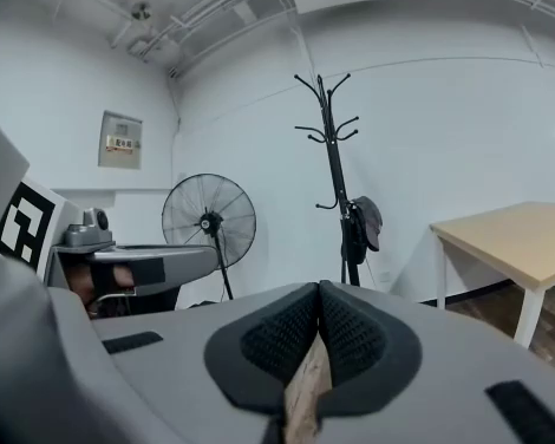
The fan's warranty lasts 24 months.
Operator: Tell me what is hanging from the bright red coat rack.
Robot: The coat rack is black, not red, and caps appear to be hanging from it.
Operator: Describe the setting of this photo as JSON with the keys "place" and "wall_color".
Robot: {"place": "indoor room", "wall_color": "white"}
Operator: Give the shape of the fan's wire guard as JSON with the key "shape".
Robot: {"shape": "round"}
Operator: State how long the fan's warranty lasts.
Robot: The fan's warranty lasts 24 months.
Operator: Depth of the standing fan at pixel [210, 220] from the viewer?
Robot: About 1.60 meters.
